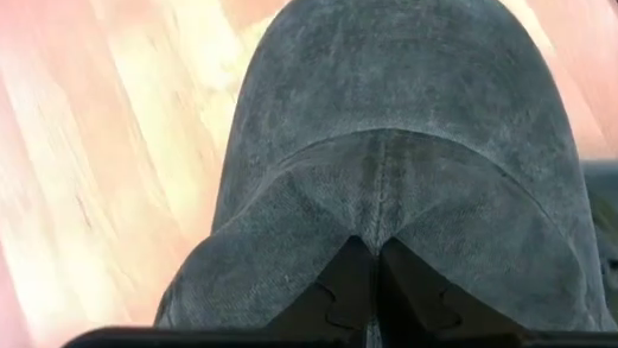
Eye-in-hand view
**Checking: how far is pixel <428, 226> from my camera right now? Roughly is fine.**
Roughly 10 cm from the viewpoint.

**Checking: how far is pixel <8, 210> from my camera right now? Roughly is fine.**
Roughly 32 cm from the viewpoint.

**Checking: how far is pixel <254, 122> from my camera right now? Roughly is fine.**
Roughly 15 cm from the viewpoint.

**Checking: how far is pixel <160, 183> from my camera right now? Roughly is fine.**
Roughly 29 cm from the viewpoint.

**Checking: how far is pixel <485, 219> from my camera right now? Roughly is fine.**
Roughly 10 cm from the viewpoint.

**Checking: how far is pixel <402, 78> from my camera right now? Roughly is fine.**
Roughly 13 cm from the viewpoint.

